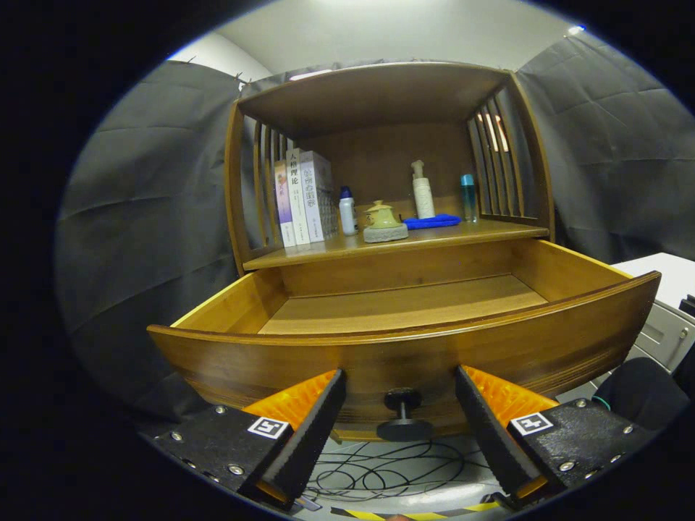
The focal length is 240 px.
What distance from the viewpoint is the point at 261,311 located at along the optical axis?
0.387 metres

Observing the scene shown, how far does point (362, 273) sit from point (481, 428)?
393mm

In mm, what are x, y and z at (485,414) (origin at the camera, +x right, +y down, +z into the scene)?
(56, 78, 69)

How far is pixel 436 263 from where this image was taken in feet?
1.396

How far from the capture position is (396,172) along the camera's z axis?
2.090 ft

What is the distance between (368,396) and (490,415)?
9.4cm

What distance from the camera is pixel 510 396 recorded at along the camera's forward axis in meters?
0.076

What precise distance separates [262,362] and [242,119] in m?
0.495

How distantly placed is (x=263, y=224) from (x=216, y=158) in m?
0.874

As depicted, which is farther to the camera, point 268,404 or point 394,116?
point 394,116

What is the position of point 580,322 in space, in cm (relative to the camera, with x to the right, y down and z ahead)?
(16.1, 5.0, 10.0)

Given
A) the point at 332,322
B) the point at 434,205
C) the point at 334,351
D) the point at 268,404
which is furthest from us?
the point at 434,205

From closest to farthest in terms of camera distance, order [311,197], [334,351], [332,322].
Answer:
[334,351]
[332,322]
[311,197]

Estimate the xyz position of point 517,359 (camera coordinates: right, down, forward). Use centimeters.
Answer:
(11.0, 7.7, 11.5)

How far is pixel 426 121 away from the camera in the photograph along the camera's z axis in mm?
566

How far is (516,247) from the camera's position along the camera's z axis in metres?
0.362

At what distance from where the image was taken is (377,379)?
0.446 ft

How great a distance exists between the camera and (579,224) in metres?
0.664

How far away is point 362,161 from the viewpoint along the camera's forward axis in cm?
64.3

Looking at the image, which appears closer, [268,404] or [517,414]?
[517,414]

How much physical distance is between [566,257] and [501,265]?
0.645ft

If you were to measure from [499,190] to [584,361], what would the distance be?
18.49 inches

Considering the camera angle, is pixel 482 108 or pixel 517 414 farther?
pixel 482 108
